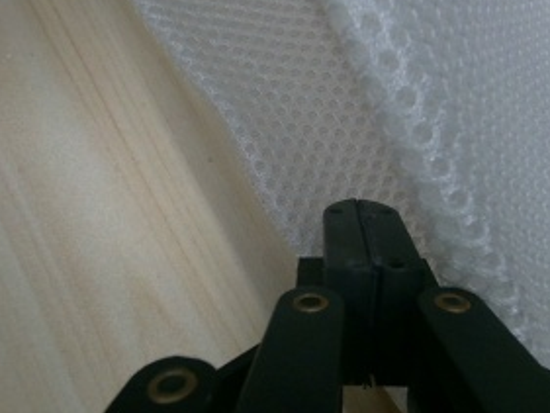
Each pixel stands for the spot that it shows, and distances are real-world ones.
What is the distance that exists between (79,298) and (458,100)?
10.4 centimetres

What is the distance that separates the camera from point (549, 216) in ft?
0.325

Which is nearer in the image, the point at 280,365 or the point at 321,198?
the point at 280,365

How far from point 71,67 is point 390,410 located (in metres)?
0.123

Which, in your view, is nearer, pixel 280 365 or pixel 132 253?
pixel 280 365

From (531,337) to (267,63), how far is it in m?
0.090

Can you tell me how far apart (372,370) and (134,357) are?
6.4 centimetres

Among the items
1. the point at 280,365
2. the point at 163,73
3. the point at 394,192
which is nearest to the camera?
the point at 280,365

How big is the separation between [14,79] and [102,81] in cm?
2.2

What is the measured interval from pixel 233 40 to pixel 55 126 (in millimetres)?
53

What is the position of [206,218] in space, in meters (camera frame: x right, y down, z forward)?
(-0.017, 0.003, 0.113)

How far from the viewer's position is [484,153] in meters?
0.098

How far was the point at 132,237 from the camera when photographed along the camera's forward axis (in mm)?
112

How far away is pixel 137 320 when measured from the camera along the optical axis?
0.356 ft

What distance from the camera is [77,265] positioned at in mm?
111

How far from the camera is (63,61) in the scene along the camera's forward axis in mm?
121

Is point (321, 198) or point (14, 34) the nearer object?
point (321, 198)

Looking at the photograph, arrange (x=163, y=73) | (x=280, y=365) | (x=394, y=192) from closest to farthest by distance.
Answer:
(x=280, y=365) → (x=394, y=192) → (x=163, y=73)

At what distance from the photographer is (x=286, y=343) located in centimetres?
5.3

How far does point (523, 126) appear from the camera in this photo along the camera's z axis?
0.334ft

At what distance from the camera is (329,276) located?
0.067 metres

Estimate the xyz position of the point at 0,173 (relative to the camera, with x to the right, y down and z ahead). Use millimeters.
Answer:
(-69, -8, 116)

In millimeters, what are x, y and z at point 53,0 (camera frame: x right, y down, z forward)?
(-60, -57, 124)
